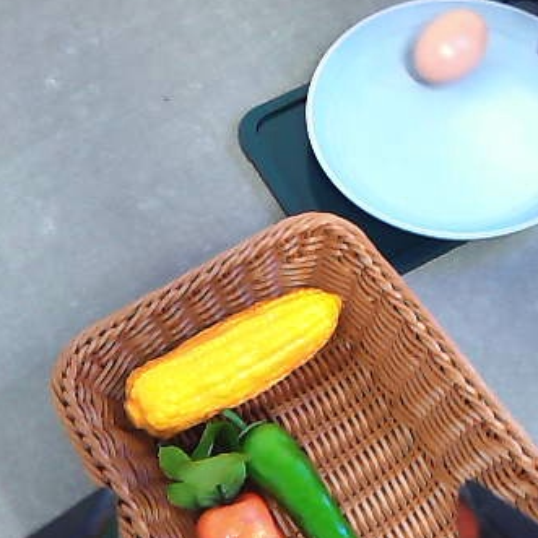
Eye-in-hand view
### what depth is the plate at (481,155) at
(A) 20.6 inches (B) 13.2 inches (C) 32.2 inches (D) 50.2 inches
(A)

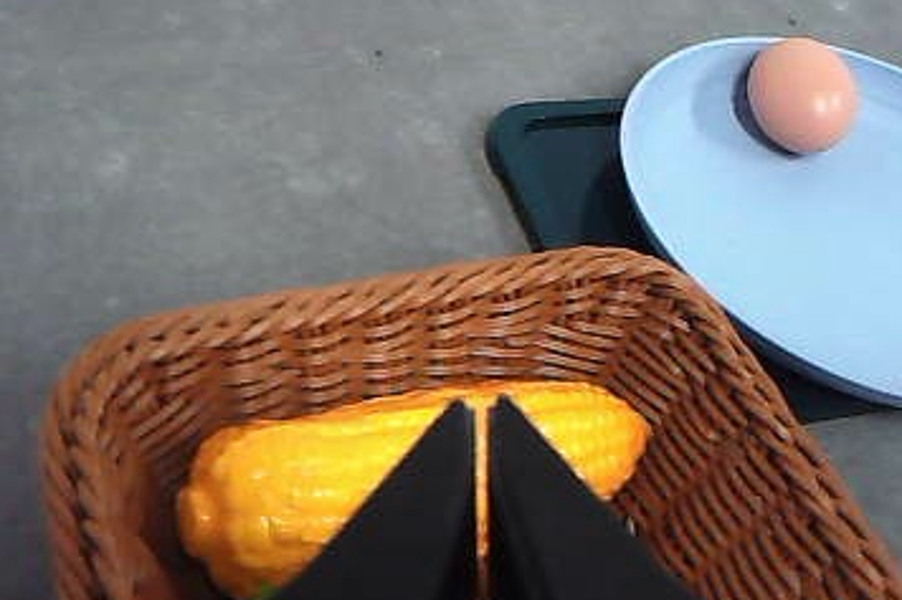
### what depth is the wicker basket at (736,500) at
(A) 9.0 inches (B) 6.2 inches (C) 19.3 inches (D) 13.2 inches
(D)

